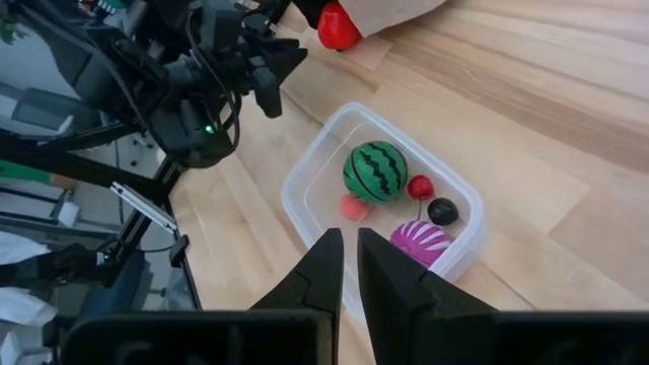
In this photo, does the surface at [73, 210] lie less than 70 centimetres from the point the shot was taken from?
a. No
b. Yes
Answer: a.
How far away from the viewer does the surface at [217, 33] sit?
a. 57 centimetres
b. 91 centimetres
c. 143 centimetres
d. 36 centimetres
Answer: d.
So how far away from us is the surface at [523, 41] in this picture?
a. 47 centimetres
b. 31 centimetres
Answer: b.
